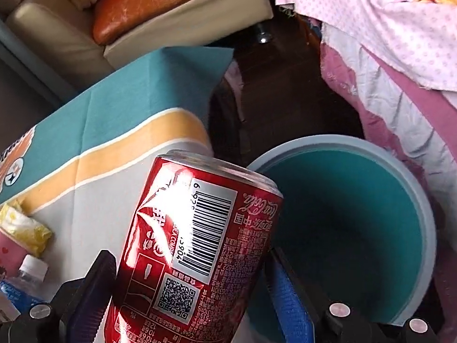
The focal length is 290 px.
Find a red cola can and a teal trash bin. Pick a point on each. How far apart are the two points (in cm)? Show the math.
Red cola can: pixel (196, 278), depth ~ 9.3 cm
Teal trash bin: pixel (374, 236), depth ~ 35.9 cm
Difference in the image plane ~ 27.3 cm
Depth difference = 35.9 - 9.3 = 26.6 cm
Straight-line distance = sqrt(difference in the image plane**2 + depth difference**2) = sqrt(27.3**2 + 26.6**2) = 38.1 cm
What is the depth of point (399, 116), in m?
0.353
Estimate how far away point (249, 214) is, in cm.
9.6
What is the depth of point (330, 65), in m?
0.528
